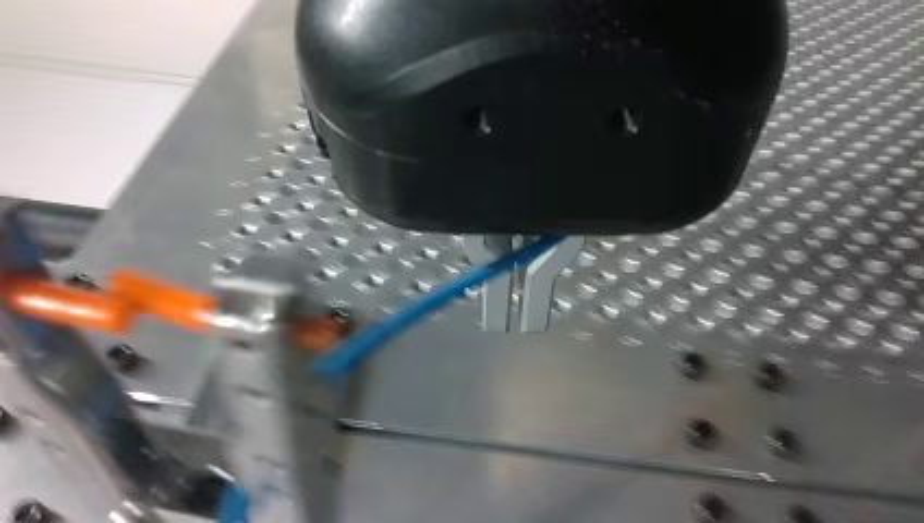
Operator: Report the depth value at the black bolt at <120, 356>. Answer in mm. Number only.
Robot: 239
